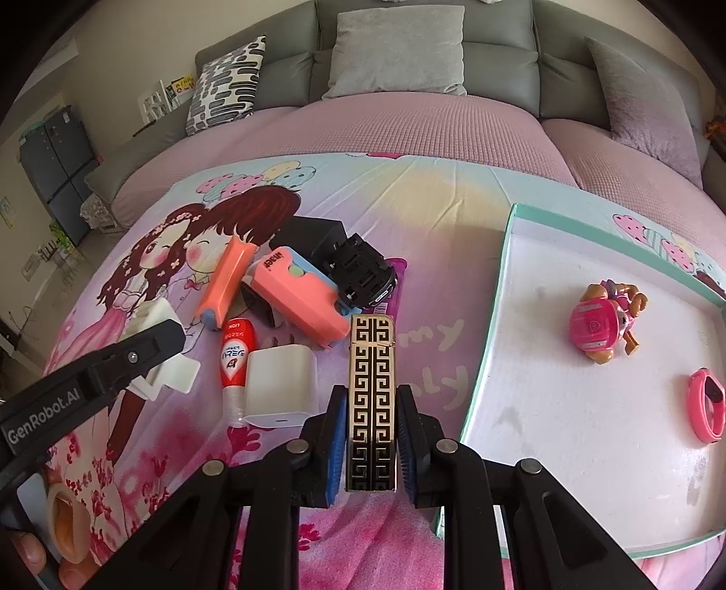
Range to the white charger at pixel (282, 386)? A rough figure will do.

Around 6 in

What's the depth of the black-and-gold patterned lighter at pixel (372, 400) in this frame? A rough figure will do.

Around 4 in

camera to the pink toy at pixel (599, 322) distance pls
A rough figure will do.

Around 5 in

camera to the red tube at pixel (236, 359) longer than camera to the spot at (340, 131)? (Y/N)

N

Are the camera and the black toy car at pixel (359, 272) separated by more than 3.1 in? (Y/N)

Y

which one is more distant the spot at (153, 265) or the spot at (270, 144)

The spot at (270, 144)

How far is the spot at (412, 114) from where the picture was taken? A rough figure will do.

Around 17 in

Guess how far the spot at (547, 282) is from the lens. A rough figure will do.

Around 7 in

